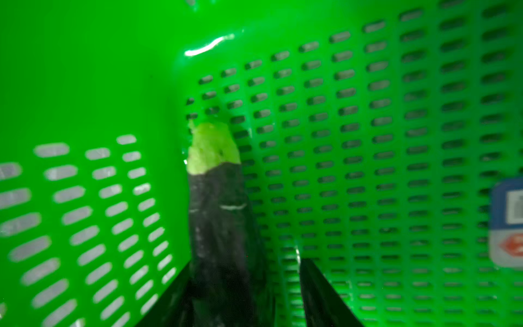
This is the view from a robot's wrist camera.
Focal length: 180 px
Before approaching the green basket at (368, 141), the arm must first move 2.0 inches right and 2.4 inches up.
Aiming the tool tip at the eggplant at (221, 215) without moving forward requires 0.5 inches left and 1.5 inches up.
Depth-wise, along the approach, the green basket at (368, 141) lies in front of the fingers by 0.5 inches.
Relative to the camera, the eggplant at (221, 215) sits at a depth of 2.9 inches.
